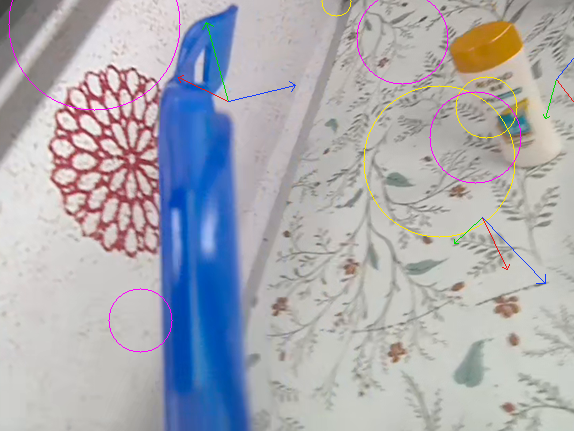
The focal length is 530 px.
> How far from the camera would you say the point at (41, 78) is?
~41.1 cm
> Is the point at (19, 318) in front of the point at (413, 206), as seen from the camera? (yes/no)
yes
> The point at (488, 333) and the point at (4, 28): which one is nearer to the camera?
the point at (4, 28)
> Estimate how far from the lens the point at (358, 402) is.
~41.6 cm
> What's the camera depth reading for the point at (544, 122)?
~41.9 cm
